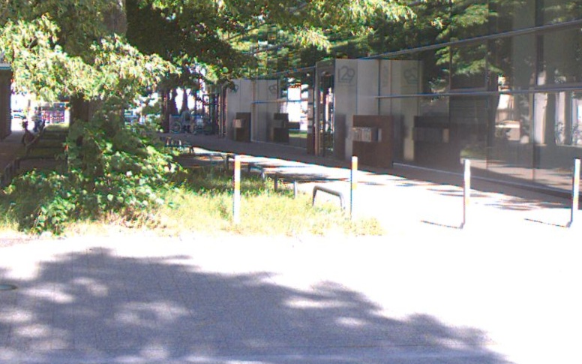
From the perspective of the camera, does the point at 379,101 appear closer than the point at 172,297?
No

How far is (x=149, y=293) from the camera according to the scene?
1105cm

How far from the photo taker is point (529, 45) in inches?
973

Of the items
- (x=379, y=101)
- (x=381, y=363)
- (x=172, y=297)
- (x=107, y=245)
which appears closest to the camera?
(x=381, y=363)

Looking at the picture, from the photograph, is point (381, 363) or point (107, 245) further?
point (107, 245)

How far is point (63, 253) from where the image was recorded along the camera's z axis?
43.6ft

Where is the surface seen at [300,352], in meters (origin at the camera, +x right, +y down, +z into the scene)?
(0.07, 1.19, 8.97)

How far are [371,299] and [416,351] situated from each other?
196cm

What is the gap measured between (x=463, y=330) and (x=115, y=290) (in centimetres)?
338

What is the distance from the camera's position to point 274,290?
11.3 meters

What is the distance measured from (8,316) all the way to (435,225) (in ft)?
26.1

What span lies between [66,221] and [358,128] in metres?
17.3

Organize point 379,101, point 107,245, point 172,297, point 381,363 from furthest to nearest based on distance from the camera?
1. point 379,101
2. point 107,245
3. point 172,297
4. point 381,363

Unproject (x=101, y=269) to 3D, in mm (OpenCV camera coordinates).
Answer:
(-1902, 838, 12302)

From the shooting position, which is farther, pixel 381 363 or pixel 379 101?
pixel 379 101

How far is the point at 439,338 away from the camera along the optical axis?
941 centimetres

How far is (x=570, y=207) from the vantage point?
18920 millimetres

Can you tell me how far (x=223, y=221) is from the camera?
615 inches

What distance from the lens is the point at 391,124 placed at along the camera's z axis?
29.1 m

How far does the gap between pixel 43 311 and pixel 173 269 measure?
2393 millimetres

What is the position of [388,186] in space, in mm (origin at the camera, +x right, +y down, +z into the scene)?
(1892, 88, 23417)

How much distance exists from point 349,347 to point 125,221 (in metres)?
6.62

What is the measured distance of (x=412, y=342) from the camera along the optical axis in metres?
9.26
